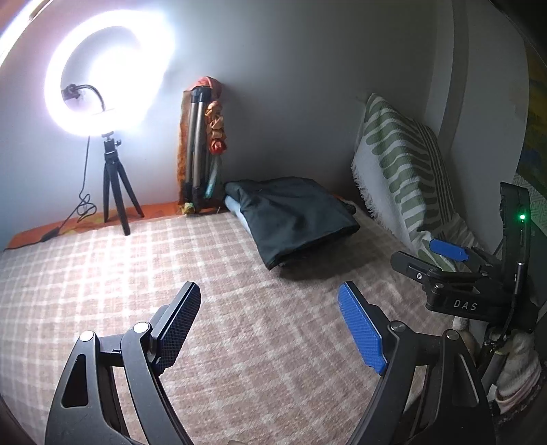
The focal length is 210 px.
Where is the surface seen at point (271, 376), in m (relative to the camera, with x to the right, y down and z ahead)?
(0.000, 0.184, 0.211)

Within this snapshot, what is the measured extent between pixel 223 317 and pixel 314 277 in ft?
0.58

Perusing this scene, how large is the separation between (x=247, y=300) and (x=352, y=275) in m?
0.22

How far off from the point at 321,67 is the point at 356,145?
0.981ft

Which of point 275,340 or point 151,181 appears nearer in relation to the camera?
point 275,340

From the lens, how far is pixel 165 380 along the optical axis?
18.0 cm

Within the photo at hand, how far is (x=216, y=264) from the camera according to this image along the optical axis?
0.35m

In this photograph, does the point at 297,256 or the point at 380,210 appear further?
the point at 380,210

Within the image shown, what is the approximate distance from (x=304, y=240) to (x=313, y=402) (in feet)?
0.82

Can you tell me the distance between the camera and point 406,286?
38.6 centimetres

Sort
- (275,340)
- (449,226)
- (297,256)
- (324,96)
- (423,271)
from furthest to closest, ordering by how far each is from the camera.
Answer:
1. (449,226)
2. (324,96)
3. (297,256)
4. (275,340)
5. (423,271)

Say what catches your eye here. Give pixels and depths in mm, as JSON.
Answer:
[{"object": "checked bedspread", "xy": [136, 273], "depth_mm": 296}, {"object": "small tripod", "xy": [116, 191], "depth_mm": 326}]

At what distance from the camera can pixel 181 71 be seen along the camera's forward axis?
0.30m

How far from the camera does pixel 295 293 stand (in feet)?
1.08

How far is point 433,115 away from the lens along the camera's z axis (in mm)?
700

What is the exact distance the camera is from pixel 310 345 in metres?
0.26

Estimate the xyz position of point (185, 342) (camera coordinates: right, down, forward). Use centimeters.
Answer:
(-11.1, 14.9, 22.7)

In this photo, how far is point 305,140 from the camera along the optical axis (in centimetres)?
53.3
